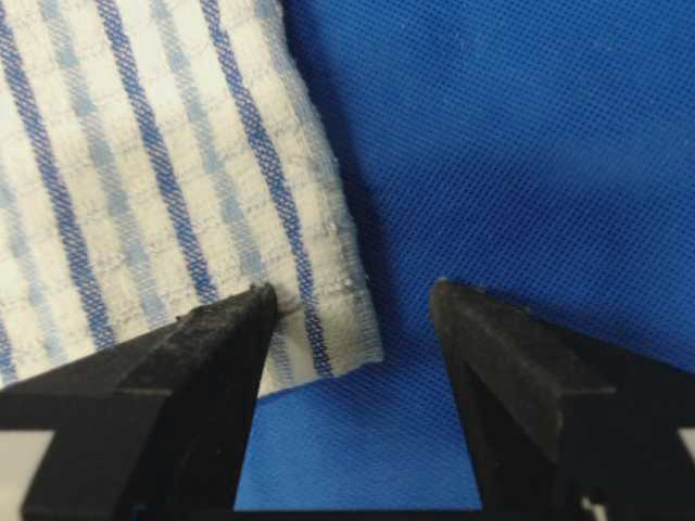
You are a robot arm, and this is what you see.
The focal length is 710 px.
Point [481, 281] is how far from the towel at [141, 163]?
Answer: 3.0 in.
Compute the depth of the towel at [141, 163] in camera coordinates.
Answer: 5.9 in.
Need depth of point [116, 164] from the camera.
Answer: 5.9 in.
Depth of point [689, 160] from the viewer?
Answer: 5.6 in.
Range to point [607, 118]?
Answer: 5.7 in.
